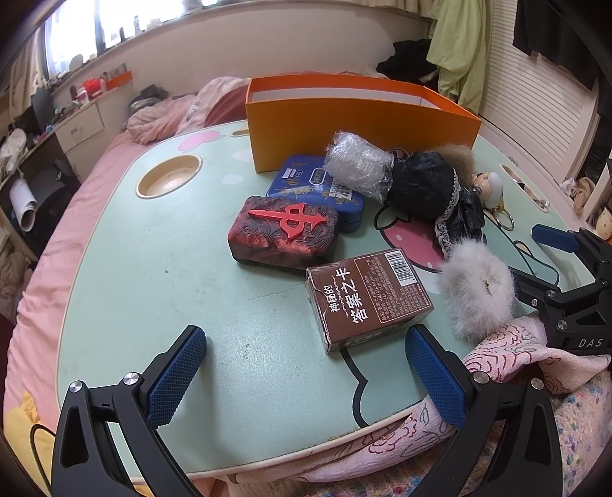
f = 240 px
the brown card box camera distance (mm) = 105
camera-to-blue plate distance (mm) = no blue plate in view
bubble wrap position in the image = (355, 164)
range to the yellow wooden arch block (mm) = no yellow wooden arch block in this image
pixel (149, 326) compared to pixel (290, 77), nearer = pixel (149, 326)
